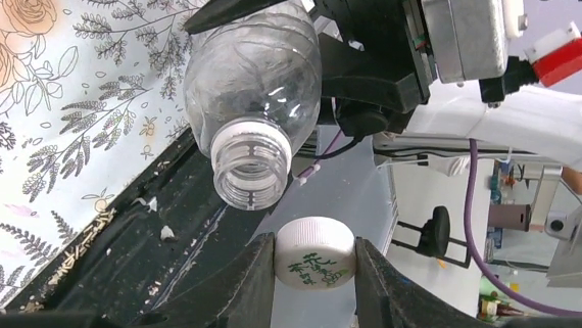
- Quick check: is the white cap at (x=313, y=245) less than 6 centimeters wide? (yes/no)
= yes
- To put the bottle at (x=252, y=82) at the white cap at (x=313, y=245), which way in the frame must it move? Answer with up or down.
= down
